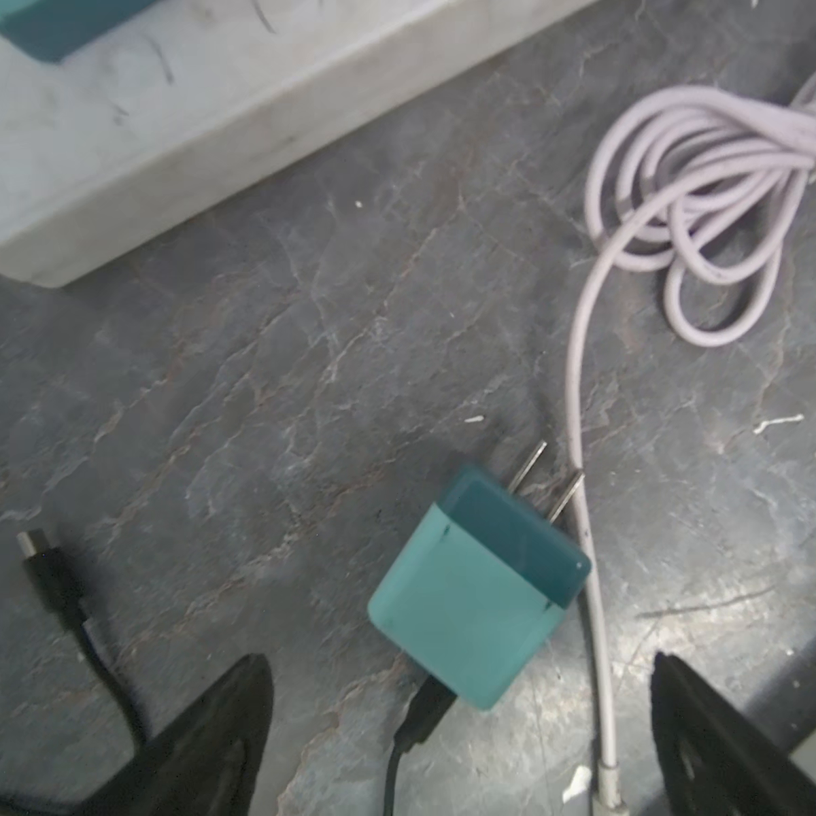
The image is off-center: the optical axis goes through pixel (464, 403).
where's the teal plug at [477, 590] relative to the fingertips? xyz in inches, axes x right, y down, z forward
0.2, -0.4, 0.7

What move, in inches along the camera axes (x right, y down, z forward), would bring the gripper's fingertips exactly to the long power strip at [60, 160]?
-3.9, -4.3, 0.7

